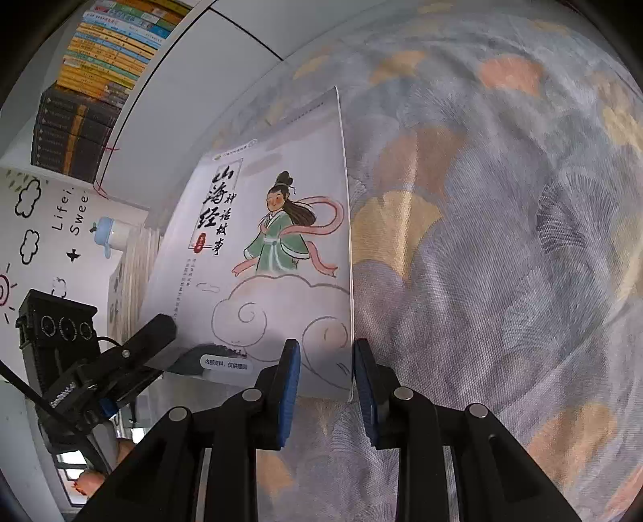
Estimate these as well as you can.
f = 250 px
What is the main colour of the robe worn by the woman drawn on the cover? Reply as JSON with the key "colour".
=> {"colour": "green"}
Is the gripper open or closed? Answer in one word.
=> Open
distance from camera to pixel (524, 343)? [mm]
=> It's roughly 80mm from the lens.
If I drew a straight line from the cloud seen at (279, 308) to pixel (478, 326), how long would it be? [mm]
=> Around 106mm.
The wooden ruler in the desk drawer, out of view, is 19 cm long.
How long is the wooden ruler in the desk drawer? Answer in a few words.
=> 19 cm long
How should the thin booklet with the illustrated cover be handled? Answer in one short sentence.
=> Grip it gently by an edge so the cover doesn't crease or tear.
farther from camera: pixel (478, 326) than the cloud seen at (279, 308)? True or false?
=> False
